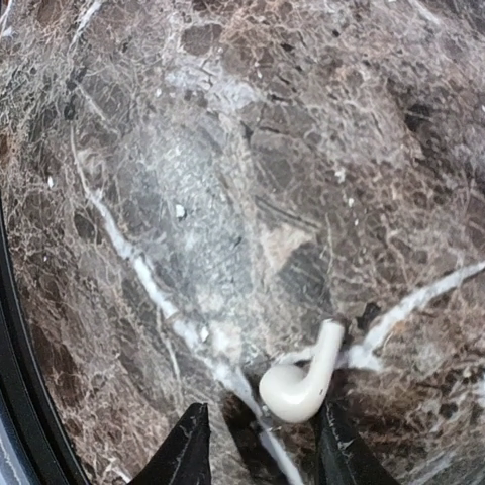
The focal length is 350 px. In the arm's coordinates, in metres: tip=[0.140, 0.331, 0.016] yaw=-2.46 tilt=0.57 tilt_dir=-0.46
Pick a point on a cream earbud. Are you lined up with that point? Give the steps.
Cream earbud: pixel (292, 393)
Where the gripper would land: (268, 410)
Offset right in the picture ≈ 0.009 m
Offset up in the picture ≈ 0.009 m
Picture right, in the arm's axes = (cos(yaw), sin(yaw)) = (cos(-2.46), sin(-2.46)) = (-0.777, -0.630)
Picture up, in the arm's axes = (-sin(yaw), cos(yaw)) = (0.630, -0.777)
Move = offset right × picture right + offset up × picture up = 0.009 × (-0.777, -0.630) + 0.009 × (0.630, -0.777) = (-0.001, -0.013) m
Goal = tip + move = (0.140, 0.331) + (-0.001, -0.013) = (0.139, 0.318) m
Length of the move = √((-0.001)² + (-0.013)²) = 0.013 m
Lined up (within 0.02 m)? 0.013 < 0.02, so yes
